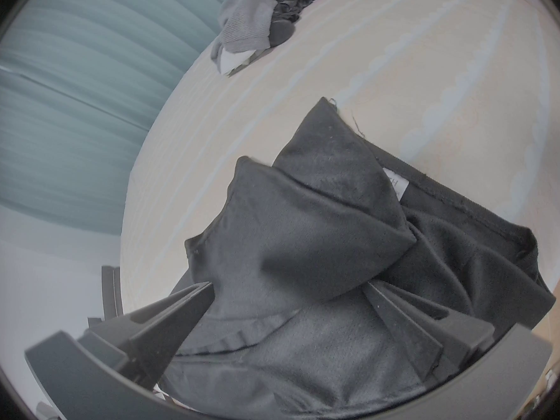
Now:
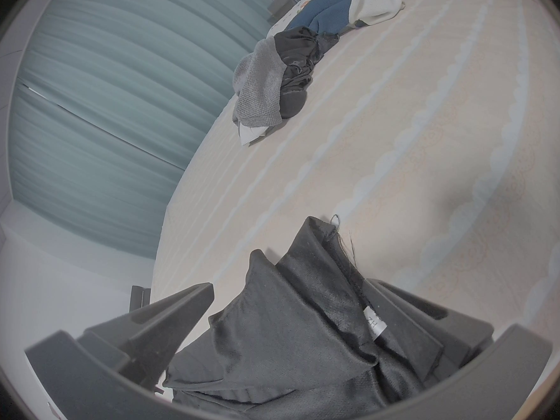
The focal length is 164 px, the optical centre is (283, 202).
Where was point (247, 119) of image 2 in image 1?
[233, 42]
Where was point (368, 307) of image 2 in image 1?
[384, 168]
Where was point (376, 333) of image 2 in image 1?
[400, 192]
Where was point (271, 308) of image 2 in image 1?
[265, 206]
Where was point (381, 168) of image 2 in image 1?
[374, 65]
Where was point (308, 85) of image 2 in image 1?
[296, 22]
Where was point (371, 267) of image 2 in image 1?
[379, 135]
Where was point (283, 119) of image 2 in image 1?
[271, 46]
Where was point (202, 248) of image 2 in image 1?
[173, 187]
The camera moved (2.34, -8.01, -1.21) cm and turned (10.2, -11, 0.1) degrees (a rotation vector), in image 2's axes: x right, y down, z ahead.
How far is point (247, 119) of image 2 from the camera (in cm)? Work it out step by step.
In image 1: (233, 42)
Lens distortion: too large to triangulate
Depth ≈ 27.1 cm
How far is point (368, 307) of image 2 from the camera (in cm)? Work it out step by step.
In image 1: (384, 168)
Lens distortion: too large to triangulate
Depth ≈ 9.6 cm
